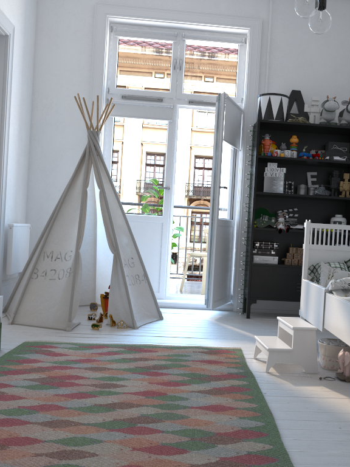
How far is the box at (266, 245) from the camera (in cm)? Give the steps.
Edges: (253, 244), (278, 246)
True size ≈ 21.8 cm
Size in the image = √((278 - 253)² + (246 - 244)²) = 25 px
Focal length ≈ 540 px
Depth = focal length × true size / size in the image = 540 × 21.8 / 25 = 470.9 cm
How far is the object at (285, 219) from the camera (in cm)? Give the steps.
Edges: (274, 225), (298, 225)
True size ≈ 21.4 cm
Size in the image = 298 - 274 = 24 px
Depth = focal length × true size / size in the image = 540 × 21.4 / 24 = 481.5 cm
